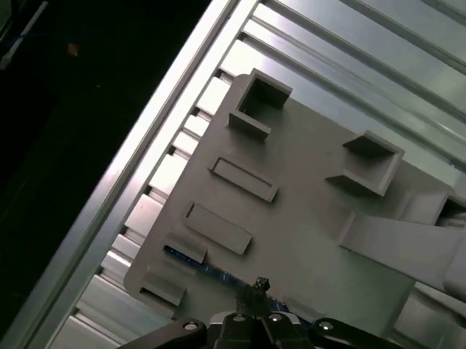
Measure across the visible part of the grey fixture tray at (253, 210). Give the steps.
Physical size ≈ 21.8 cm
Opposite edges: (181, 175), (406, 299)
Apparent size = √((406 − 181)² + (299 − 175)²) = 257 px
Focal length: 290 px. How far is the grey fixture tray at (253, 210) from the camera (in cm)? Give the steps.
Depth = focal length × physical size / apparent size = 290 × 21.8 / 257 = 24.6 cm
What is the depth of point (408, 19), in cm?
25.8
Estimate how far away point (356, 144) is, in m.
0.23
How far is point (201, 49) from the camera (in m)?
0.25
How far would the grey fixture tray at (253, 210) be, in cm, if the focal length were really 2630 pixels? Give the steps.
Depth = focal length × physical size / apparent size = 2630 × 21.8 / 257 = 223.1 cm
